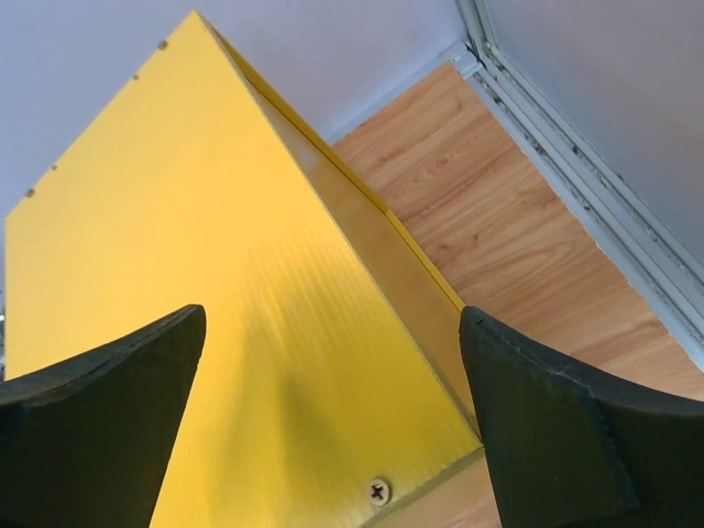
(1) Is point column 593, row 50 or point column 172, row 409 the nearer one?
Solution: Point column 172, row 409.
(2) Can you tell how far point column 15, row 238 is from the camera in mm?
Solution: 338 mm.
(3) What's farther from the viewpoint: point column 636, row 328 or point column 439, row 266?
Solution: Point column 439, row 266.
(4) distance from point column 15, row 238 to point column 172, row 409 in mm?
Solution: 309 mm.
(5) How far does point column 223, row 132 lie from the point of view of this shot in mm?
Solution: 240 mm.
(6) How far is point column 223, row 132 located from point column 593, row 50 in mm?
Solution: 341 mm.
